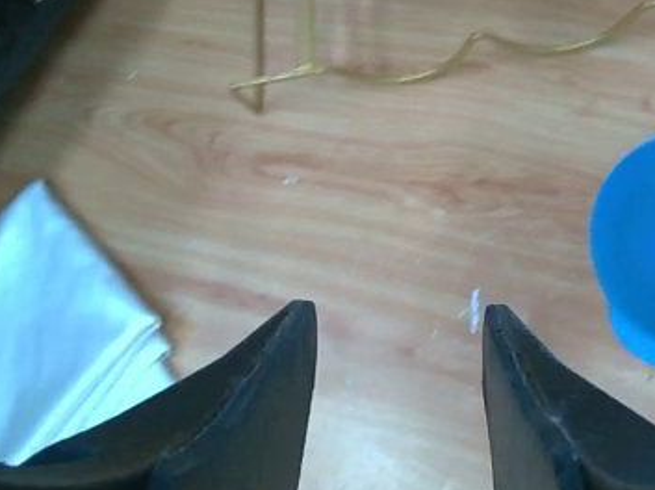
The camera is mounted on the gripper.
Input: A person stands in front of the camera, facing it. Which of their hands, left or right, is farther from the white cloth at [28, 344]?
Output: Left.
Input: Suppose the right side of the image were blacked out. Would the part of the white cloth at [28, 344] be hidden?
Output: No.
